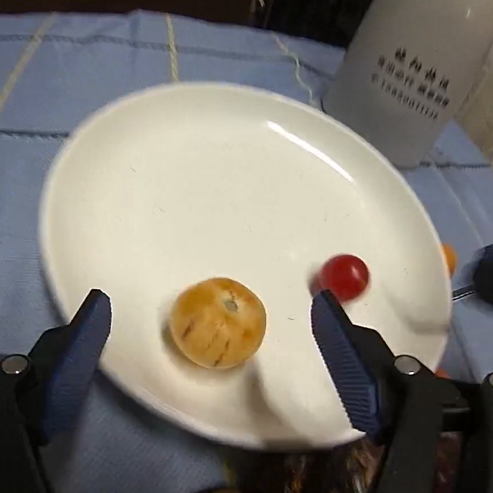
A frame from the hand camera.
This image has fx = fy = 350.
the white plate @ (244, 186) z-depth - 10 in
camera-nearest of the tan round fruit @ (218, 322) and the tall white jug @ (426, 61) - the tan round fruit
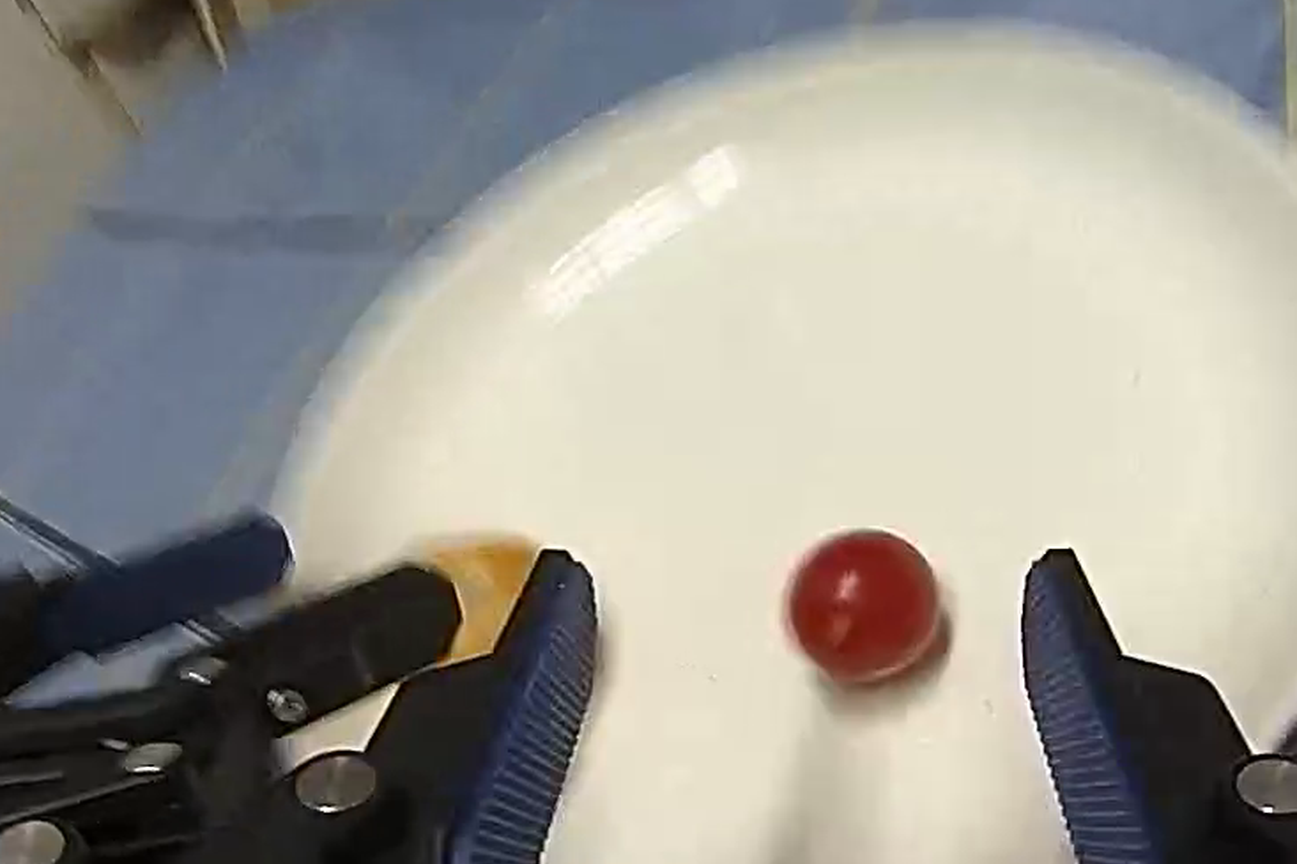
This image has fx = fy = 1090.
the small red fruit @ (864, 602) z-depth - 7 in
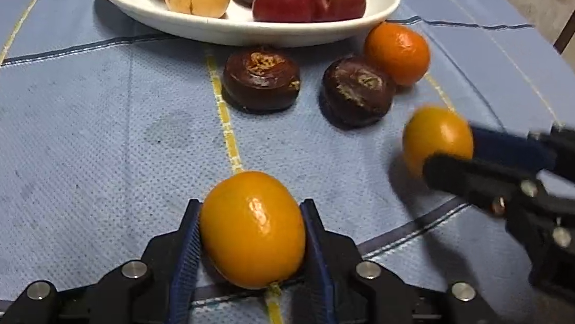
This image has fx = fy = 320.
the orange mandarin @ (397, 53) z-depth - 7 in
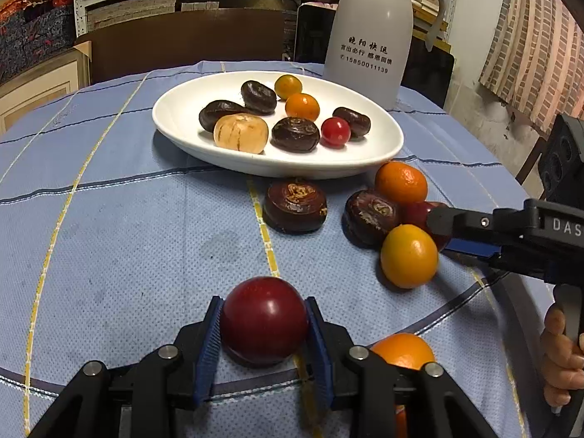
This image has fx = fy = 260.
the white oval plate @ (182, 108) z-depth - 10 in
